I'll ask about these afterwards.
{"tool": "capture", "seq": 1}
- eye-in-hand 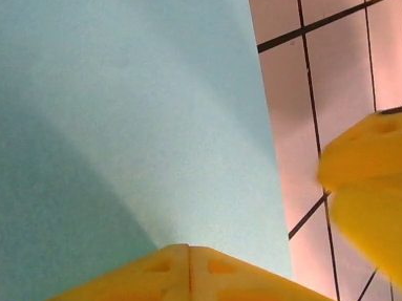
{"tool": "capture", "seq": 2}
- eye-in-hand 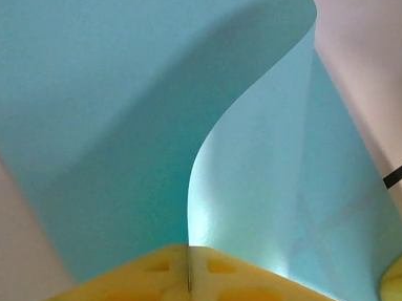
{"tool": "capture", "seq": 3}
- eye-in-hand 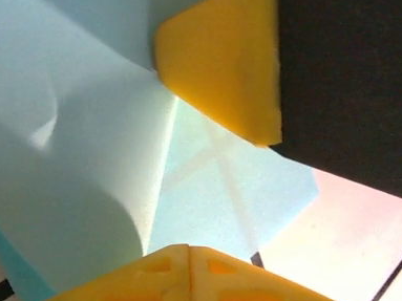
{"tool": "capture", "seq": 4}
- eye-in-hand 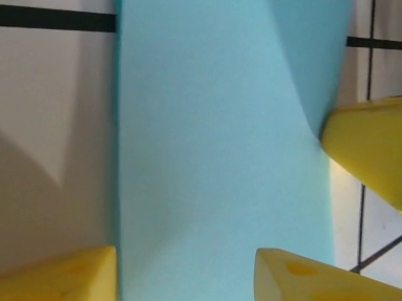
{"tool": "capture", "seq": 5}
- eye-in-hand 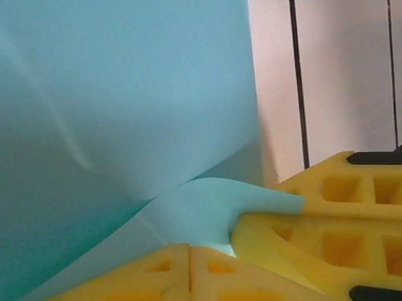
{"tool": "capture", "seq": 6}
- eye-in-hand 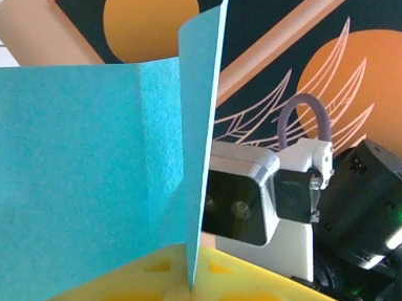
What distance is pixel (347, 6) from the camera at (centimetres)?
64.8 cm.
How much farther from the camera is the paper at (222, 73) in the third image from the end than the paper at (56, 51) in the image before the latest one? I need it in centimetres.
3.5 cm.
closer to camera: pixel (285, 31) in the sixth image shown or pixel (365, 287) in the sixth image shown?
Pixel (365, 287) in the sixth image shown.
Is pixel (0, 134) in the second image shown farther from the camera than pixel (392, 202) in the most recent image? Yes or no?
No.
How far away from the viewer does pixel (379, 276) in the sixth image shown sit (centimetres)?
26.9 cm.
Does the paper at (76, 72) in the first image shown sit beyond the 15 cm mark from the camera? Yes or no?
No.
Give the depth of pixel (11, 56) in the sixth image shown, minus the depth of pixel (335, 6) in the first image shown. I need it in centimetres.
46.0 cm.
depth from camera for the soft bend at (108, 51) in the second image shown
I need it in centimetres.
10.8 cm.
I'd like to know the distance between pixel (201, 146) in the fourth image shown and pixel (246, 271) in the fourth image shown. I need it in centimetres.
4.7 cm.
